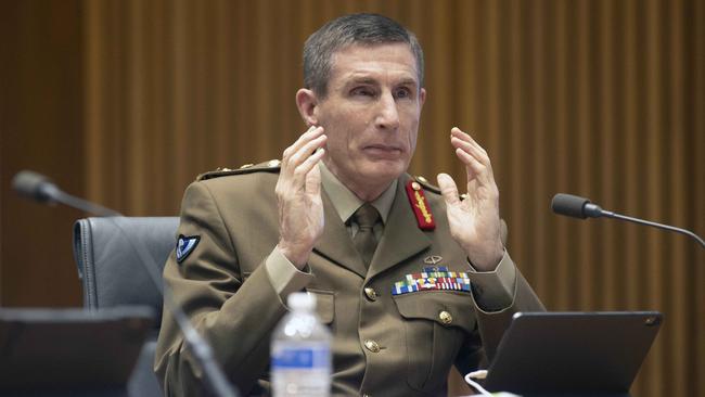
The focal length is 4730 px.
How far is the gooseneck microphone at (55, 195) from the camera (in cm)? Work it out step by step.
Edge pixels: (15, 174), (120, 216)
Physical span across the line of sight ≈ 16.8 cm
Apparent span = sqrt((120 - 15)^2 + (216 - 174)^2) = 113 px
Depth = focal length * physical span / apparent span = 4730 * 16.8 / 113 = 703.2 cm
